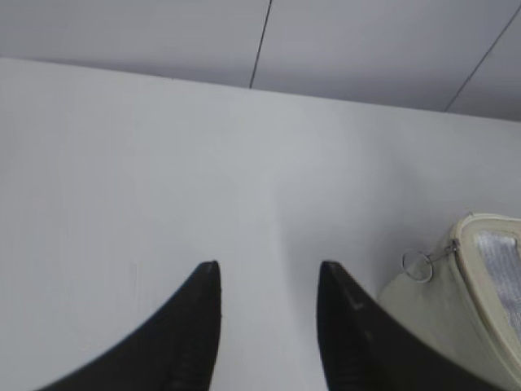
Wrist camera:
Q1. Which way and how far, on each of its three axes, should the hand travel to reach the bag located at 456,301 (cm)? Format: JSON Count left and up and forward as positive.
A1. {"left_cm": -14.5, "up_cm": -11.9, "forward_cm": 15.6}

